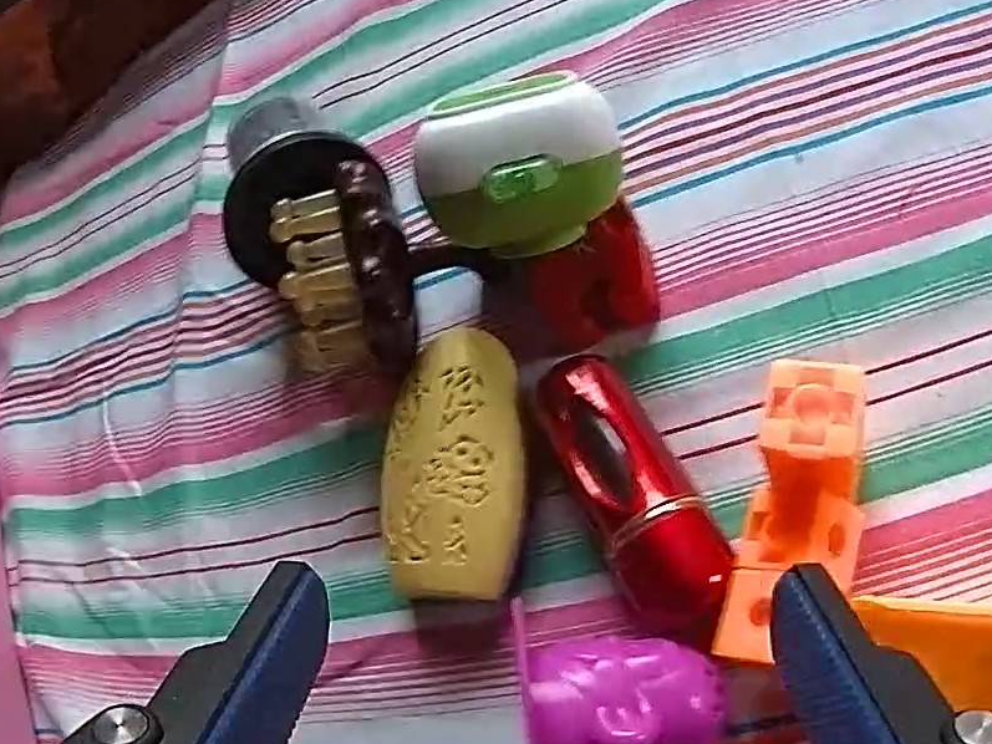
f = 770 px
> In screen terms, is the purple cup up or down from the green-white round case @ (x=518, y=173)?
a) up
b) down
b
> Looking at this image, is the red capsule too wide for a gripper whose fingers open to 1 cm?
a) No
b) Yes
b
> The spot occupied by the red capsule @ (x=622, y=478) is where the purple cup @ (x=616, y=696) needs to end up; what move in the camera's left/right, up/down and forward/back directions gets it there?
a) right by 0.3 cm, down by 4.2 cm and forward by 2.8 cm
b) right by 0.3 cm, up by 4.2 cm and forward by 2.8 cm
b
